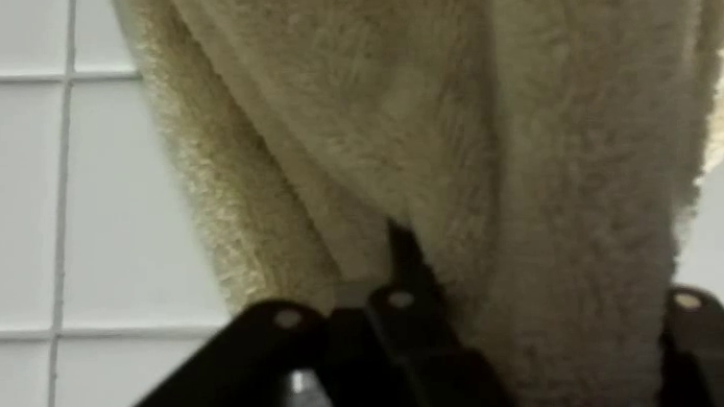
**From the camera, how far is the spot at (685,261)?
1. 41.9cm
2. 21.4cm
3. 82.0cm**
2.

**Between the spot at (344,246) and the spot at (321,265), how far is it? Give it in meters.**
0.011m

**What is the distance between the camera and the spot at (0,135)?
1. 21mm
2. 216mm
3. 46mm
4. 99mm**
2.

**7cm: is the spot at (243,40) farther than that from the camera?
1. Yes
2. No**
1.

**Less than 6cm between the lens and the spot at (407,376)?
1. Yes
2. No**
2.

